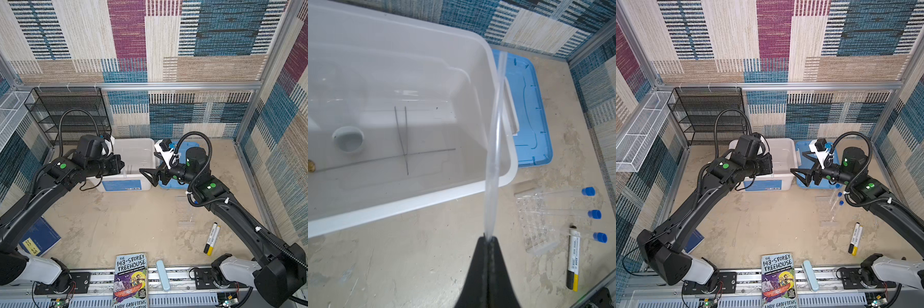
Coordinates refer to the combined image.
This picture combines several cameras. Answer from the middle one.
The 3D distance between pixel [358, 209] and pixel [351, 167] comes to 184 millimeters.
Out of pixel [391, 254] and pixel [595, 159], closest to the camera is pixel [391, 254].
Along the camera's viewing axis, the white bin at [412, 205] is 200 millimeters out.
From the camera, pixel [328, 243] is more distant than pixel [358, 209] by 129 millimeters.
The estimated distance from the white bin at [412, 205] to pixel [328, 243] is 210 millimeters.
